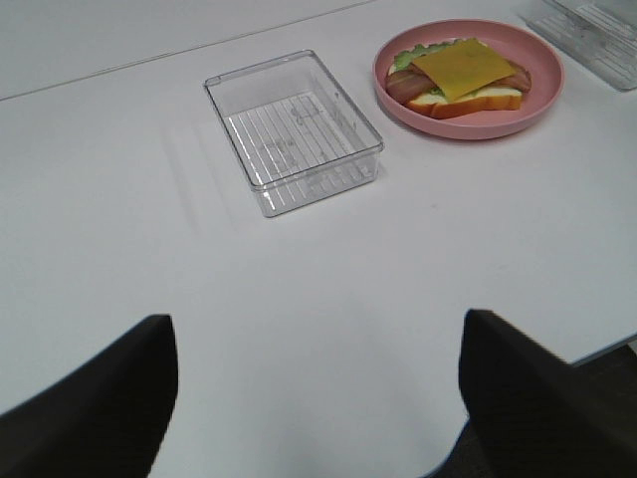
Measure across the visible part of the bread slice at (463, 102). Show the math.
True size ≈ 12.0 cm
Opposite edges: (410, 108), (521, 96)
Size in the image = √((521 - 410)² + (108 - 96)²) = 112 px
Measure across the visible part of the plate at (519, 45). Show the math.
True size ≈ 20.3 cm
Opposite edges: (374, 79), (563, 79)
Size in the image = 563 - 374 = 189 px
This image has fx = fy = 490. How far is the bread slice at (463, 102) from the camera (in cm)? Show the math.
Distance = focal length · true size / size in the image = 490 · 12.0 / 112 = 52.5 cm
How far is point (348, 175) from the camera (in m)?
0.480
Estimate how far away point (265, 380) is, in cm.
37.0
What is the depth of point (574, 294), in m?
0.401
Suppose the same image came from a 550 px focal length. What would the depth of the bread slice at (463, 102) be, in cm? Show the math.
Distance = focal length · true size / size in the image = 550 · 12.0 / 112 = 58.9 cm
